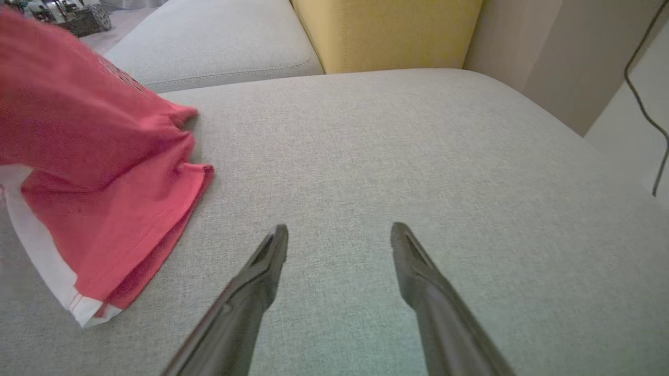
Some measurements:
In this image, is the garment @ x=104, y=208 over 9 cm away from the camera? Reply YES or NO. YES
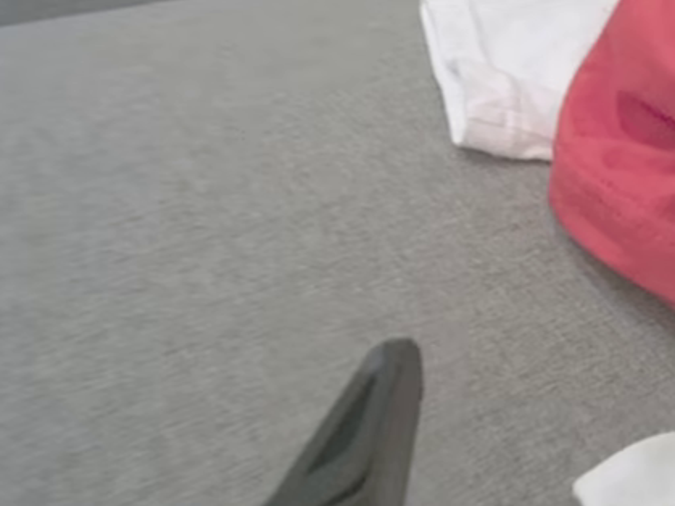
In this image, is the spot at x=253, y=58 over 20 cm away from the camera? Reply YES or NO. YES
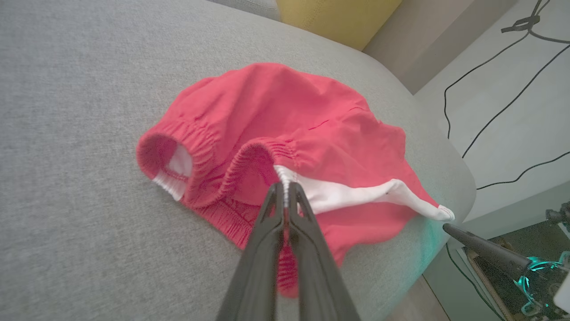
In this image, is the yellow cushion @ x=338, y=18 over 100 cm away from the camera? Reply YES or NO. NO
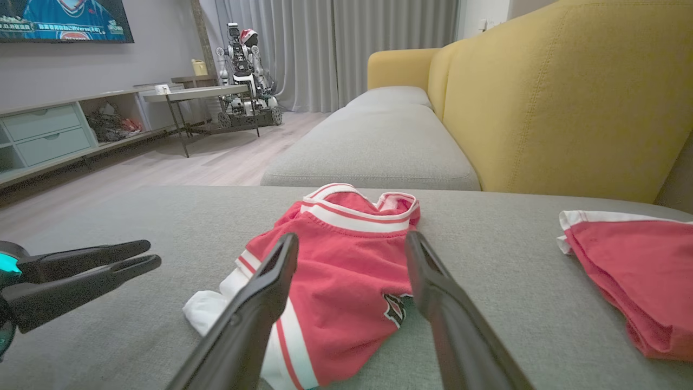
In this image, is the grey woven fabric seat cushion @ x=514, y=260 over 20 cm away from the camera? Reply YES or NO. YES
